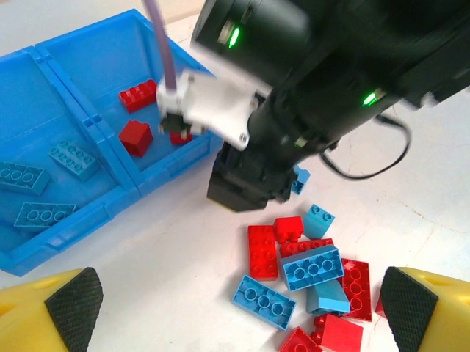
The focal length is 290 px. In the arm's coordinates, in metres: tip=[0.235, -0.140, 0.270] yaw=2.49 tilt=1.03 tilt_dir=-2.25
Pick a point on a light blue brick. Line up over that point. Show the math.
Light blue brick: pixel (255, 297)
Spot straight below the gripper: (229, 340)
Gap right in the image ≈ 0.027 m
Gap up in the image ≈ 0.040 m
Image right, in the arm's axes = (cos(yaw), sin(yaw)) = (cos(2.49), sin(2.49)) = (-0.795, 0.606)
Image up, in the arm's axes = (-sin(yaw), cos(yaw)) = (-0.606, -0.795)
Move = gap right × image right + gap up × image up = 0.027 × (-0.795, 0.606) + 0.040 × (-0.606, -0.795) = (-0.046, -0.015) m
New position = tip + move = (0.235, -0.140) + (-0.046, -0.015) = (0.189, -0.155) m
Distance to move = √((-0.046)² + (-0.015)²) = 0.048 m
Lined up before moving (within 0.02 m)? 0.048 ≥ 0.02, so no
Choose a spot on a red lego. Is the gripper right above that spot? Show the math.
Red lego: pixel (141, 95)
Spot straight below the gripper: (229, 340)
Gap right in the image ≈ -0.143 m
Gap up in the image ≈ 0.340 m
Image right, in the arm's axes = (cos(yaw), sin(yaw)) = (cos(2.49), sin(2.49)) = (-0.795, 0.606)
Image up, in the arm's axes = (-sin(yaw), cos(yaw)) = (-0.606, -0.795)
Move = gap right × image right + gap up × image up = -0.143 × (-0.795, 0.606) + 0.340 × (-0.606, -0.795) = (-0.092, -0.357) m
New position = tip + move = (0.235, -0.140) + (-0.092, -0.357) = (0.143, -0.497) m
Distance to move = √((-0.092)² + (-0.357)²) = 0.369 m
Lined up (within 0.02 m)? 0.369 ≥ 0.02, so no
